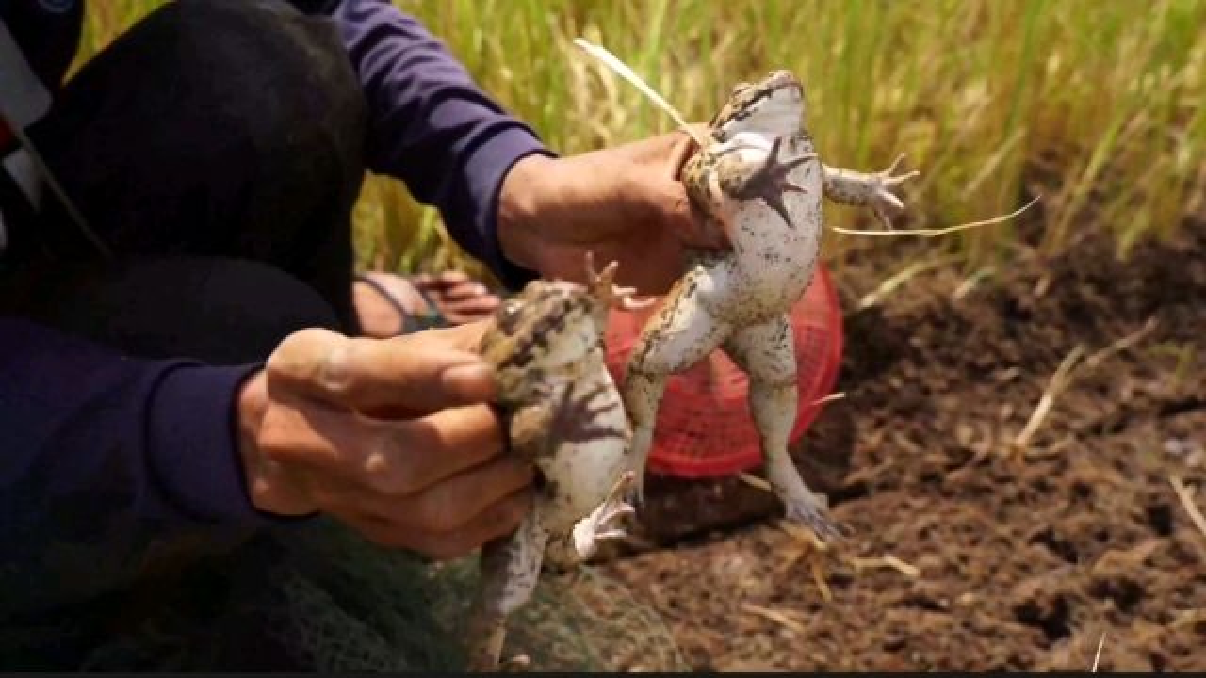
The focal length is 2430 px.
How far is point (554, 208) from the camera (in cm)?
95.8
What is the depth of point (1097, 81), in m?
1.29
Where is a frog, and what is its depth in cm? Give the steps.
Location: (750, 274)
Edge pixels: (637, 503), (788, 70)
Apparent size = √((788 − 637)² + (503 − 70)²) = 459 px
Physical size ≈ 15.8 cm
Distance = focal length × physical size ÷ apparent size = 2430 × 15.8 ÷ 459 = 83.6 cm
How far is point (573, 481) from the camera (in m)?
0.76
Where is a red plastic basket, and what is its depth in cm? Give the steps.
Location: (722, 390)
Edge pixels: (654, 430), (841, 334)
Apparent size = √((841 − 654)² + (430 − 334)²) = 210 px
Physical size ≈ 10.5 cm
Distance = focal length × physical size ÷ apparent size = 2430 × 10.5 ÷ 210 = 121.5 cm
